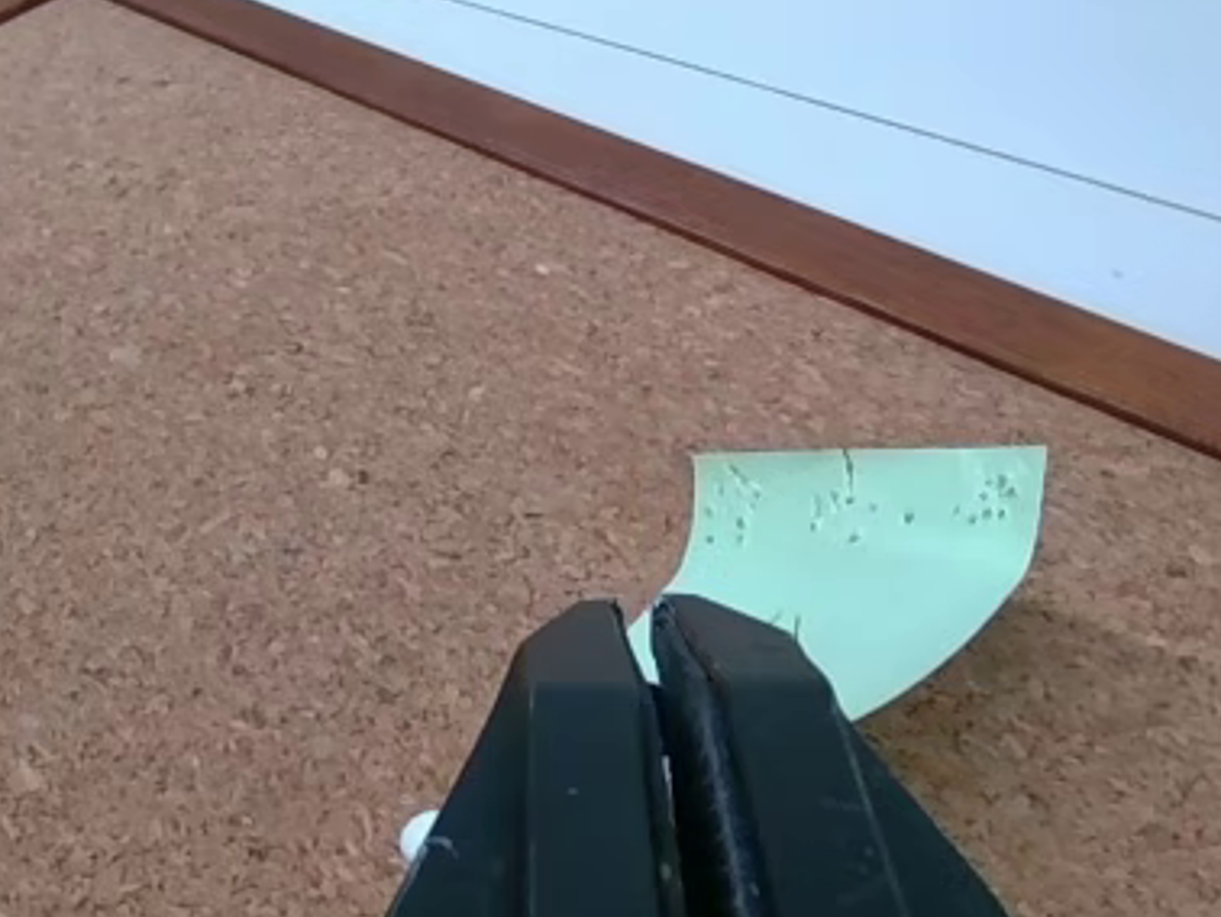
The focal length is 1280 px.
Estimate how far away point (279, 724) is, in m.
0.162
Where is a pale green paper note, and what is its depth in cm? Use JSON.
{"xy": [883, 556], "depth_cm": 15.2}
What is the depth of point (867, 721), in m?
0.147
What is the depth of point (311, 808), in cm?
15.4
